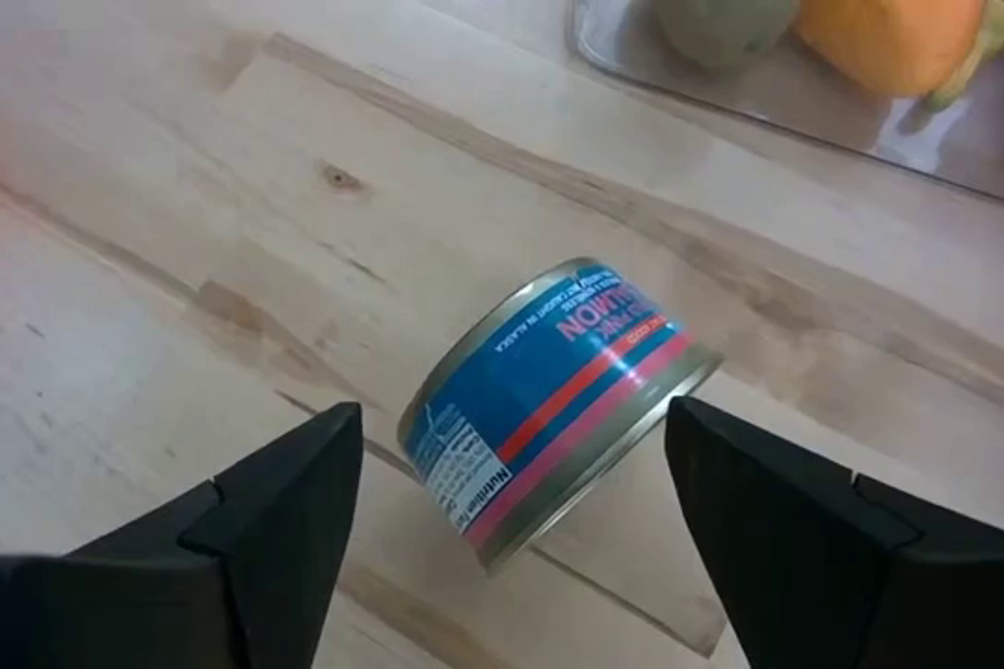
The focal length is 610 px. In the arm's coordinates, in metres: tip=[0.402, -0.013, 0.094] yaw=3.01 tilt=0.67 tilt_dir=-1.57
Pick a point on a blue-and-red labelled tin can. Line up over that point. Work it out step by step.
Blue-and-red labelled tin can: at (551, 389)
Spot straight below the gripper: (530, 445)
Gap right in the image ≈ 0.005 m
Gap up in the image ≈ 0.012 m
Image right, in the arm's axes = (cos(yaw), sin(yaw)) = (cos(3.01), sin(3.01)) = (-0.991, 0.131)
Image up, in the arm's axes = (-sin(yaw), cos(yaw)) = (-0.131, -0.991)
Move = gap right · image right + gap up · image up = 0.005 · (-0.991, 0.131) + 0.012 · (-0.131, -0.991) = (-0.007, -0.011) m
New position = tip + move = (0.402, -0.013) + (-0.007, -0.011) = (0.395, -0.024) m
Length of the move = √((-0.007)² + (-0.011)²) = 0.013 m
Lined up before the move (within 0.02 m)? 0.013 < 0.02, so yes
